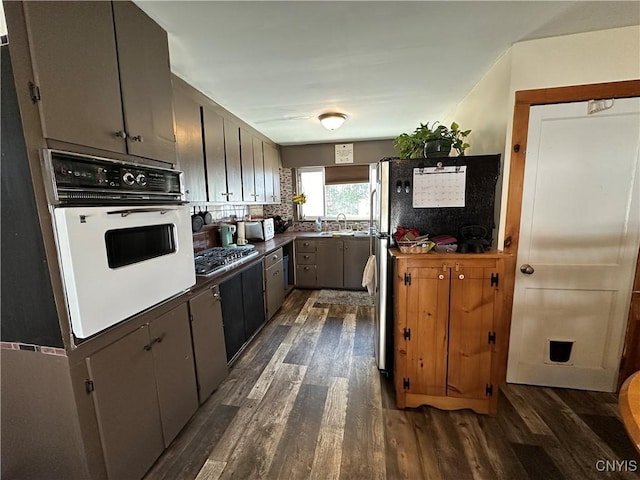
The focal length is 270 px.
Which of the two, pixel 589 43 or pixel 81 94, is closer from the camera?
pixel 81 94

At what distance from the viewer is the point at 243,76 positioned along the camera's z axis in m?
2.01

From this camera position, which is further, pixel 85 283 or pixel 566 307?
pixel 566 307

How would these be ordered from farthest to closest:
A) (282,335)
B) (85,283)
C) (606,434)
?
(282,335) > (606,434) > (85,283)

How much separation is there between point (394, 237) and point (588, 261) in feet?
4.22

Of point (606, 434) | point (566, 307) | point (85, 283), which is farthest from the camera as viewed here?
point (566, 307)

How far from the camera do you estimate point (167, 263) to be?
1403 millimetres

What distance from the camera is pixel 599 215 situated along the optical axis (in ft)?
5.74

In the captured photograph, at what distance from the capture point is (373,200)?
8.62 ft

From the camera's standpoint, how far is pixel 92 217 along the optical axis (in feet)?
3.35

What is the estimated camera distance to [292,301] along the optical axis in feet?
12.5

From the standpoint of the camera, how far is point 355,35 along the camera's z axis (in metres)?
1.55

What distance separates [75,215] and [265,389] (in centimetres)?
167

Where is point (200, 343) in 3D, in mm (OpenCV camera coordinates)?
(-775, 671, 1748)

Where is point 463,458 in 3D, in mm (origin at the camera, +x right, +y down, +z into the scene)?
(773, 1177, 1452)

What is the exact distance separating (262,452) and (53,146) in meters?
1.74

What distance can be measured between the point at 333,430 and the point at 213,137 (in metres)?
2.48

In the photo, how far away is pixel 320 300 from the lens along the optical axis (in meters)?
3.81

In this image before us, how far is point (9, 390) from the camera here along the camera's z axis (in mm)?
1076

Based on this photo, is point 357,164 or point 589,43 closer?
point 589,43

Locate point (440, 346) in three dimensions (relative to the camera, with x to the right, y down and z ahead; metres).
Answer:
(0.76, 0.67, 1.70)

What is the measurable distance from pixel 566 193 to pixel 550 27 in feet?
3.23

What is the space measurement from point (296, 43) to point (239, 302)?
1.97 metres
